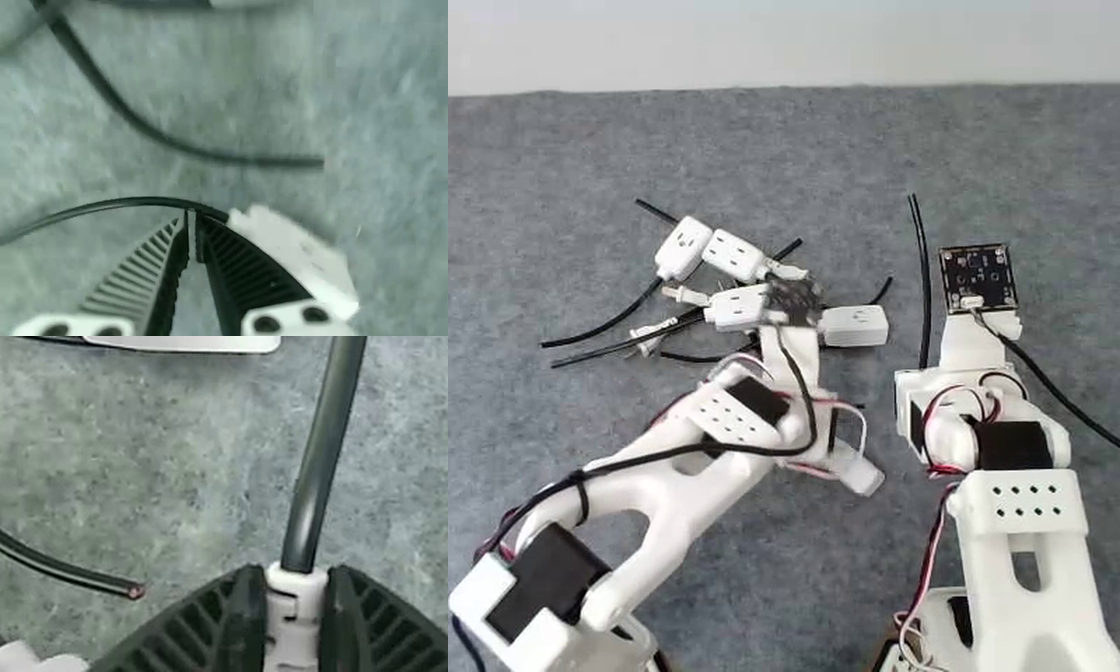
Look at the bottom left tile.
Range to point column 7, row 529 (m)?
Point column 7, row 529 sits about 0.209 m away.
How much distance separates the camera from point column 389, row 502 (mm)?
196 mm, roughly.
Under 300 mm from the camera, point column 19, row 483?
yes
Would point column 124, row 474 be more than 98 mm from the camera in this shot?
yes
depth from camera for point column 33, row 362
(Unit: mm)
About 213 mm.
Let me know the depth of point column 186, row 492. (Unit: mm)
Around 204 mm.
